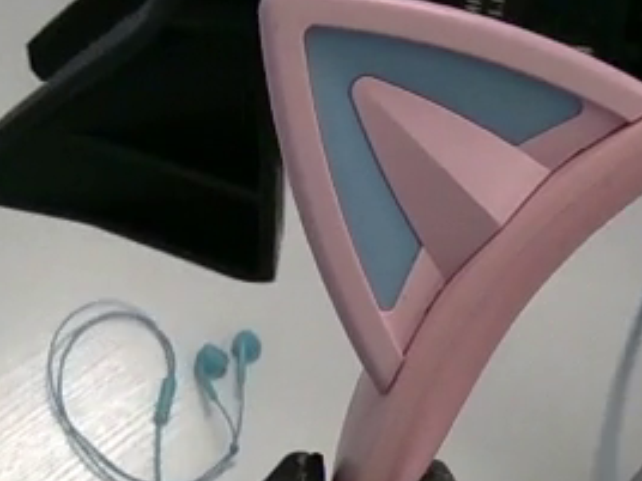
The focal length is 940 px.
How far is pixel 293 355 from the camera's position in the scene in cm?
54.1

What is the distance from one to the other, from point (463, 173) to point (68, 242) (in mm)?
446

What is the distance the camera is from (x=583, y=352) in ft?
2.006

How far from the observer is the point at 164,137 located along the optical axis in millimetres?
219

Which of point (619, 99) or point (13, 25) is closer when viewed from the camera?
point (619, 99)

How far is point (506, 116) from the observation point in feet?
0.406

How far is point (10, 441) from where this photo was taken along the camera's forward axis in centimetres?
46.2

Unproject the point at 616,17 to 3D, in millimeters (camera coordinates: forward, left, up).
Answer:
(205, -64, 48)

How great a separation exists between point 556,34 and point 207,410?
0.346 metres

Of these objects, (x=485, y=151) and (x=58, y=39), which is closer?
(x=485, y=151)

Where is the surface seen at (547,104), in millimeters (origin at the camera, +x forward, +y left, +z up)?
(123, -30, 18)

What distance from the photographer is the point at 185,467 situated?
0.480 meters

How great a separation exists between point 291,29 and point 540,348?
510 mm

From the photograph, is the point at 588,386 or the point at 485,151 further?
the point at 588,386

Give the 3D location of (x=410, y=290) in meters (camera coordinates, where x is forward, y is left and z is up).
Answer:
(0.124, -0.012, -0.007)

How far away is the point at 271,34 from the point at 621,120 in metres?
0.046

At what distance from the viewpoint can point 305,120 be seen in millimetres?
123

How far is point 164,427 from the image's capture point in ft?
1.609

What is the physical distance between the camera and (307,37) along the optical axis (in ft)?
0.404

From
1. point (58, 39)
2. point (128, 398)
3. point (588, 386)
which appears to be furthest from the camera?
point (588, 386)

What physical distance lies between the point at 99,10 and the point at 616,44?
141 millimetres

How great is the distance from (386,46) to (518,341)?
0.498m

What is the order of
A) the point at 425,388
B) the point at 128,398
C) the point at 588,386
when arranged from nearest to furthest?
the point at 425,388, the point at 128,398, the point at 588,386
